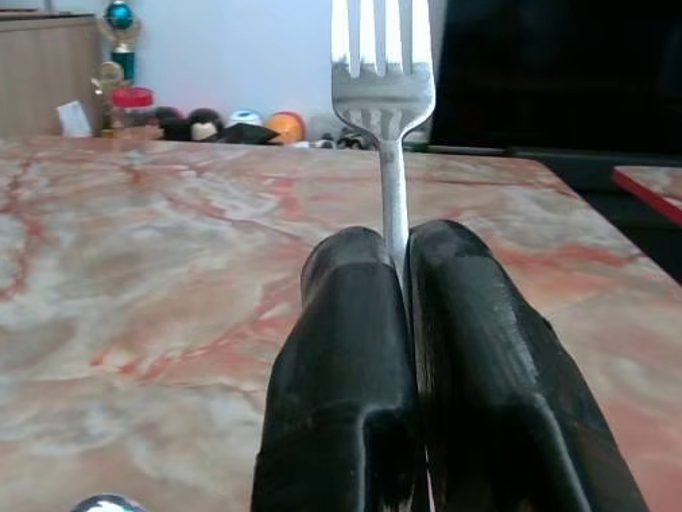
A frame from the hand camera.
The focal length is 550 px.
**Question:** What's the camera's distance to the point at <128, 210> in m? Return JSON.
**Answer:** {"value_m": 0.574}

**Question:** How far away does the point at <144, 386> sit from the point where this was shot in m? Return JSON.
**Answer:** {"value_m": 0.317}

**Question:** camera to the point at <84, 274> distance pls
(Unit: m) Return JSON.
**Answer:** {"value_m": 0.439}

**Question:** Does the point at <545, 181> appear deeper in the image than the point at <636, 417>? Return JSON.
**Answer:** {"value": true}

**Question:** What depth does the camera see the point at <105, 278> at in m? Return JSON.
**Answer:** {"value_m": 0.437}

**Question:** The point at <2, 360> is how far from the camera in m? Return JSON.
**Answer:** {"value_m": 0.331}

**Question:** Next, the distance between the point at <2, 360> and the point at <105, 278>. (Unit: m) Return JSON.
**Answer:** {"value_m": 0.117}

